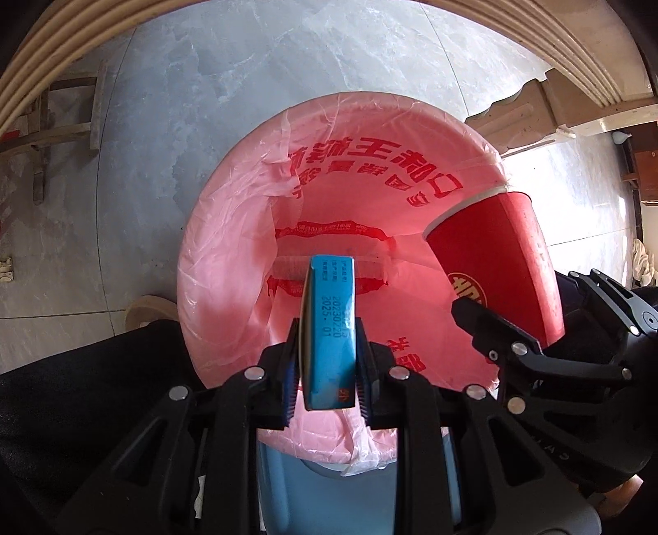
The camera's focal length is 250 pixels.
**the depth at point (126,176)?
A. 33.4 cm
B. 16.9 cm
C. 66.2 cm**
A

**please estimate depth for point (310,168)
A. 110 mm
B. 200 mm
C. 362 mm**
B

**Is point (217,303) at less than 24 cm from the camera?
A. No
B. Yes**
B

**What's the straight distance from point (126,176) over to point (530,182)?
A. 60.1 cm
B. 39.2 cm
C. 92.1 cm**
C

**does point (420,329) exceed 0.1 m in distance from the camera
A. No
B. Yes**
B

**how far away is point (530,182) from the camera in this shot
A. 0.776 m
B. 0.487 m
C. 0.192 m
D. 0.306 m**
B

